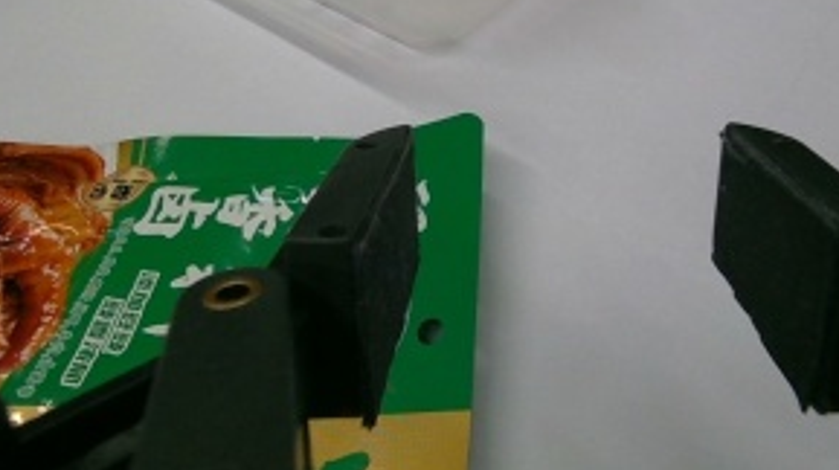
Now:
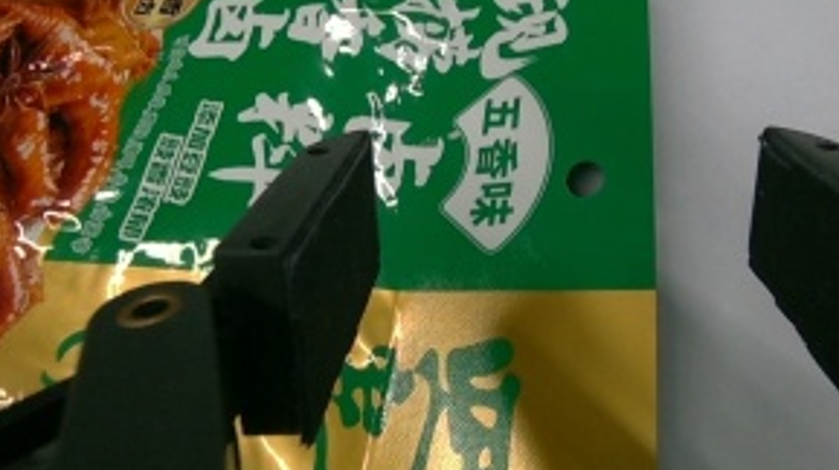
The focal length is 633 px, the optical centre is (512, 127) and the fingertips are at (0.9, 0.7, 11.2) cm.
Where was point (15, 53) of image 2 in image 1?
out of view
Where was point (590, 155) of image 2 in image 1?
[435, 313]
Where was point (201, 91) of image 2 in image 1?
[141, 262]
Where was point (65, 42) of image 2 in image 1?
[25, 219]
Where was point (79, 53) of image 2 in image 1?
[37, 230]
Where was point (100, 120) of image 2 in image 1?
[51, 286]
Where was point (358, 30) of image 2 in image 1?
[272, 216]
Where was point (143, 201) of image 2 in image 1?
[84, 353]
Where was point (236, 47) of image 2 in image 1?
[173, 227]
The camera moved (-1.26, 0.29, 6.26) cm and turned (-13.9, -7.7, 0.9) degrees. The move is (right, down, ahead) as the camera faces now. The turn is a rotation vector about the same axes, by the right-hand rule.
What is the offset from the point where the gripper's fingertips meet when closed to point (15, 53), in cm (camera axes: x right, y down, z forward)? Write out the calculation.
Same point in image 1: out of view, so can't triangulate
Depth: about 17.4 cm
Right of the camera = (x - centre x) * depth / focal length = (15 - 512) * 17.4 / 633 = -13.7 cm
Down from the camera = (y - centre y) * depth / focal length = (53 - 127) * 17.4 / 633 = -2.0 cm
Offset = (right, down, depth) - fingertips = (-13.7, -2.0, 17.4) - (0.9, 0.7, 11.2) = (-14.6, -2.7, 6.2) cm
Between the fingers? no
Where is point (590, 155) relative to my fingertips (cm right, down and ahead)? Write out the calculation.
Same point in image 1: (435, 313)
Lens distortion: small
Corrected for the turn = (435, 313) rotated by (13.9, 7.7, -0.9) degrees = (524, 154)
Shift in x = 524 - 590 = -66 px
Pixels from centre = 524 - 512 = 12 px
Depth = (focal length * move right - pixels from centre * move ahead) / shift = (633 * (-1.26) - 12 * 6.26) / (-66) = (-797.58 - 75.12) / (-66) = -872.7 / (-66) = 13.2 cm
Right of the camera = (x - centre x) * depth / focal length = (590 - 512) * 13.2 / 633 = 1.6 cm
Down from the camera = (y - centre y) * depth / focal length = (155 - 127) * 13.2 / 633 = 0.6 cm
Offset = (right, down, depth) - fingertips = (1.6, 0.6, 13.2) - (0.9, 0.7, 11.2) = (0.7, -0.1, 2.0) cm
Between the fingers? no
